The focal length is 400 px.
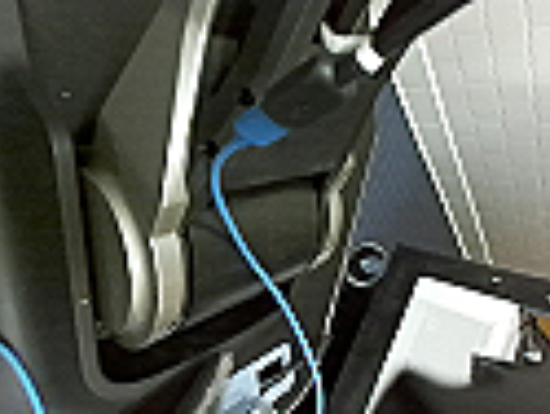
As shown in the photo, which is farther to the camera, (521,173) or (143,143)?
(521,173)

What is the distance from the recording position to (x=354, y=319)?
1067 millimetres

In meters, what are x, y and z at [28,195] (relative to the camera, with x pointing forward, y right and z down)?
(0.224, -0.141, -0.006)

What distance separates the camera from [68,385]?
0.255 metres

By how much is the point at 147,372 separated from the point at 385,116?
103.1 cm

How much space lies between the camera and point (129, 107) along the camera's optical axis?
0.638 ft

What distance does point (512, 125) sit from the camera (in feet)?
3.611

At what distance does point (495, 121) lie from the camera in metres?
1.118

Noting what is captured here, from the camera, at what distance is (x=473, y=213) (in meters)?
1.573

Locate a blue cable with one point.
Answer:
[261, 275]

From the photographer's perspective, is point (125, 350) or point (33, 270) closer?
point (33, 270)

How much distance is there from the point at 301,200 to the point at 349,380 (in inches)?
30.60

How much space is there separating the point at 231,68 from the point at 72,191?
11.4cm

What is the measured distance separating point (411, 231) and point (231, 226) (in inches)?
51.61

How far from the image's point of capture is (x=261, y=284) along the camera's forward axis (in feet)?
0.903

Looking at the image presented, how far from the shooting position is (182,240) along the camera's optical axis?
210 mm

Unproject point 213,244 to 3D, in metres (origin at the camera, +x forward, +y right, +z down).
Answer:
(0.224, -0.035, 0.021)

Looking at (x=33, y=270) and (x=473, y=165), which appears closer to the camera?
(x=33, y=270)
